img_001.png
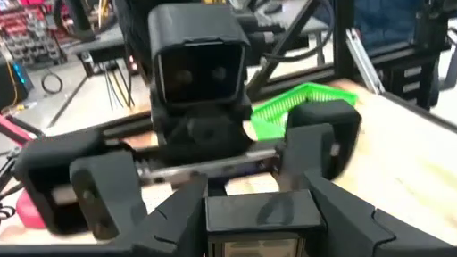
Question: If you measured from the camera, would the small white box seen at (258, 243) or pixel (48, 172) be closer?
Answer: Closer: the small white box seen at (258, 243)

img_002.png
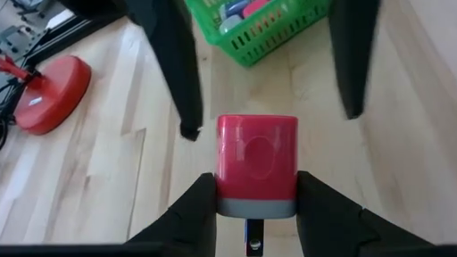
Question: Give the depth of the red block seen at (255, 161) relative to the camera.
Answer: Roughly 90 millimetres.

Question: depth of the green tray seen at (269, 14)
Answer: 264 millimetres from the camera.

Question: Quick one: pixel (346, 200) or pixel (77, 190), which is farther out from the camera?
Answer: Pixel (77, 190), by depth.

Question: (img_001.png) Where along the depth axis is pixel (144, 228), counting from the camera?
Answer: I'd estimate 65 millimetres.

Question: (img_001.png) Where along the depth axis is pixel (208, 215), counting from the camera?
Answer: The depth is 80 millimetres.

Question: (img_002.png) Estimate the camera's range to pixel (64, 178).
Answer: Around 371 millimetres.

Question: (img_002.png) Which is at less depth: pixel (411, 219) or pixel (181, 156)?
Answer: That would be pixel (411, 219).

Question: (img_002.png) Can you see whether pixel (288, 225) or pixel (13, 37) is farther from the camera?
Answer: Pixel (13, 37), I'd say.

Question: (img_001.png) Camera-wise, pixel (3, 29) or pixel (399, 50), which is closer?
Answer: Pixel (399, 50) sits closer.

